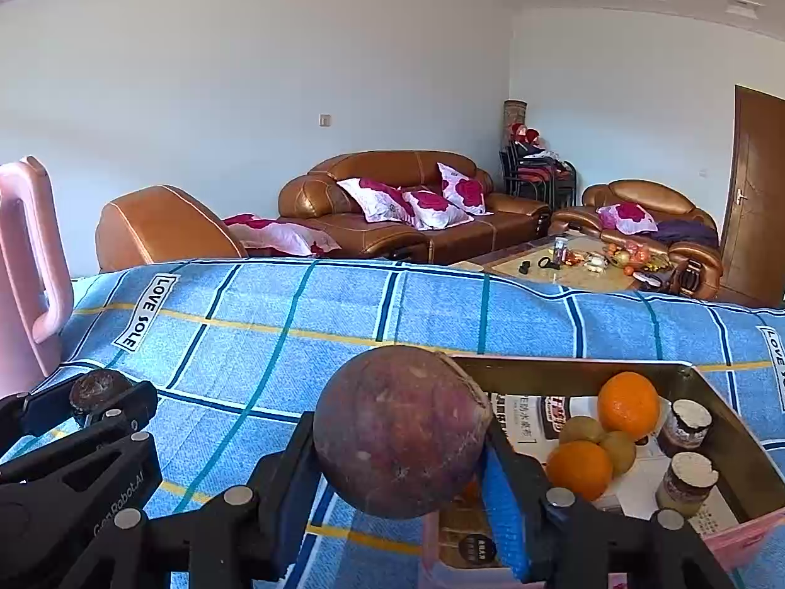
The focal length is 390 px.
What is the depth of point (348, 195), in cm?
228.7
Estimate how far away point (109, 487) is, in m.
0.077
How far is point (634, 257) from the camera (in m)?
1.618
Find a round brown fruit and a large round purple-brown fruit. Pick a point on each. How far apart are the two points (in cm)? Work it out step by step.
Round brown fruit: at (578, 428), depth ~ 21.0 cm
Large round purple-brown fruit: at (399, 417), depth ~ 9.3 cm
Difference across the image ~ 11.7 cm
Depth difference = 21.0 - 9.3 = 11.7 cm
Straight-line distance = sqrt(difference across the image**2 + depth difference**2) = sqrt(11.7**2 + 11.7**2) = 16.5 cm
